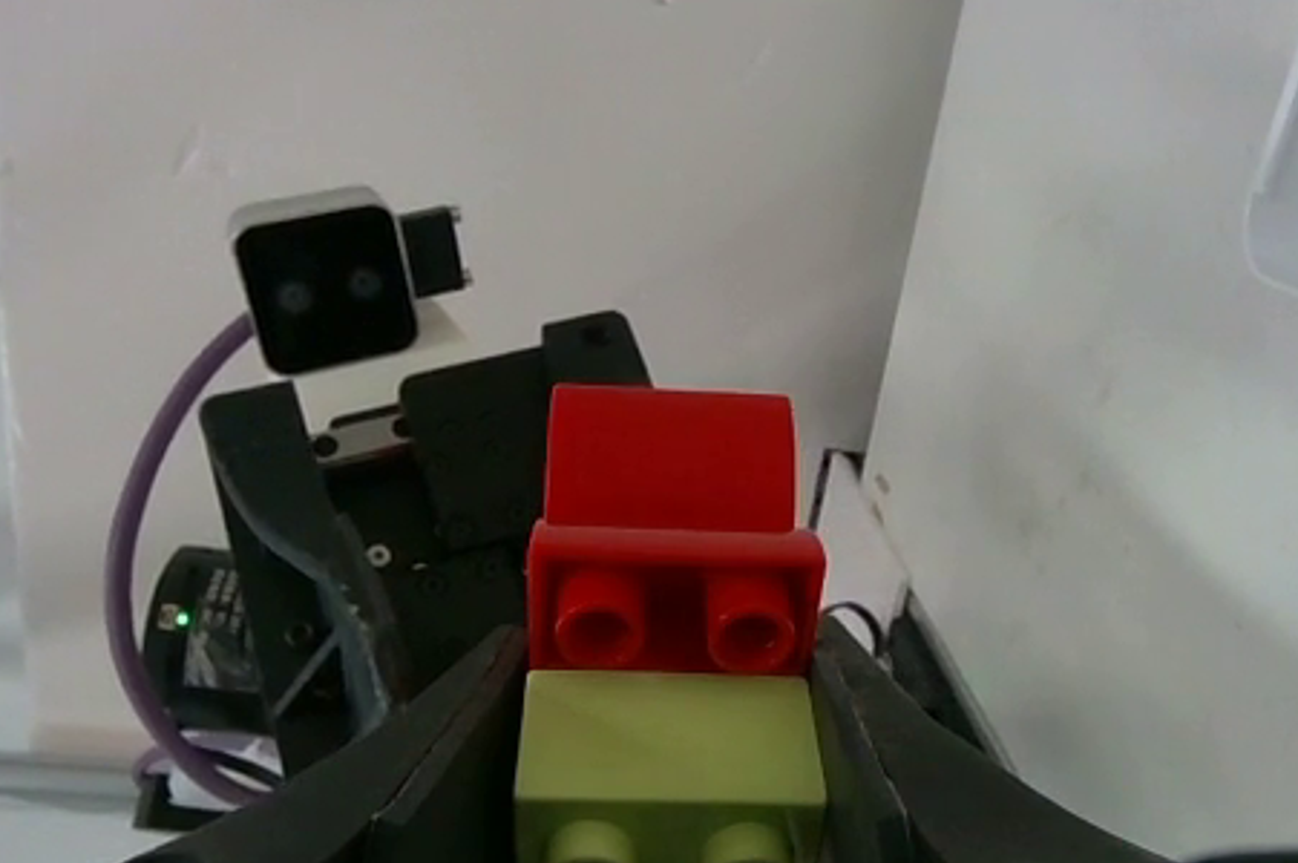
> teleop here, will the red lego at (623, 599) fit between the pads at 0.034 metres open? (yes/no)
Yes
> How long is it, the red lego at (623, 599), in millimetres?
around 32 millimetres
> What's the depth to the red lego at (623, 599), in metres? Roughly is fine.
0.13 metres or so.
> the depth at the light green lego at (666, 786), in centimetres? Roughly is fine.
Around 11 centimetres.
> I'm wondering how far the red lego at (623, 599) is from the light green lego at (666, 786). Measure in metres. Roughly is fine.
About 0.02 metres, straight-line.
